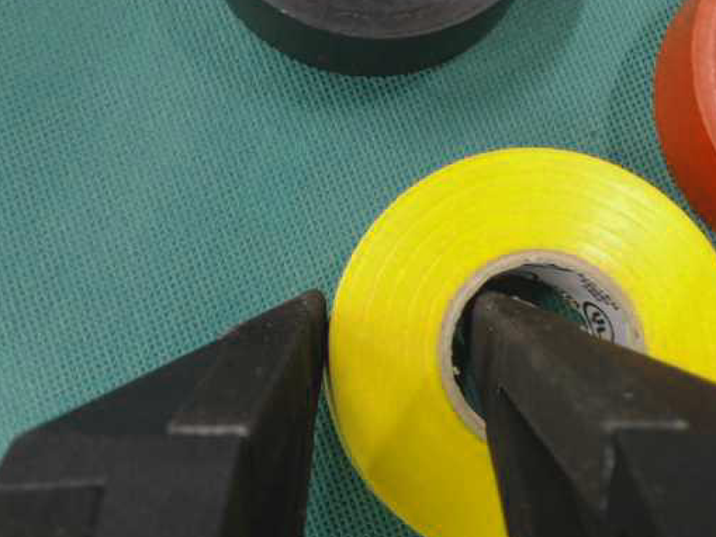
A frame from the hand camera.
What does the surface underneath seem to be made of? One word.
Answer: Fabric
How far is the yellow tape located at (536, 207) from me, looking through this camera? Tell me briefly.
Answer: It's about 16.9 centimeters away.
Please verify whether the lens is less than 9.3 centimeters from the spot at pixel (500, 211). True or false?
Answer: false
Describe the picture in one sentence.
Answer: A dark gripper has its two fingers on either side of the wall of a yellow tape roll, with black and red rolls nearby on a teal woven surface.
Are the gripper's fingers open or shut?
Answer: Open, with a gap between them
